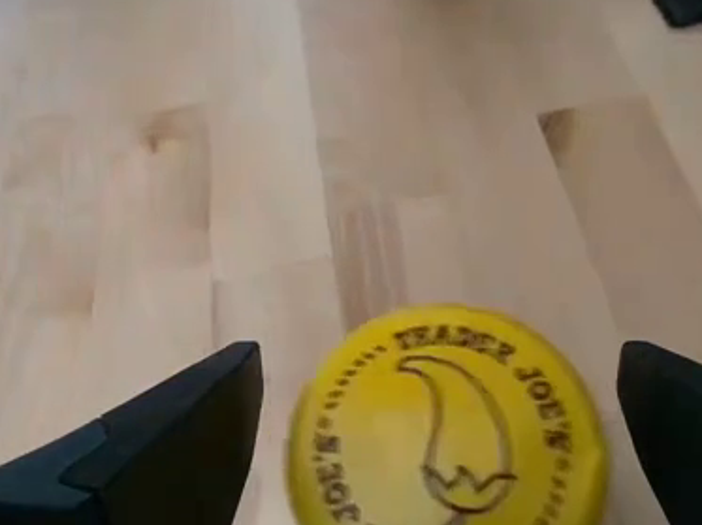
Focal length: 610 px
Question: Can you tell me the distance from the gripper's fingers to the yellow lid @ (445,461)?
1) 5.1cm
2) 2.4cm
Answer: 2)

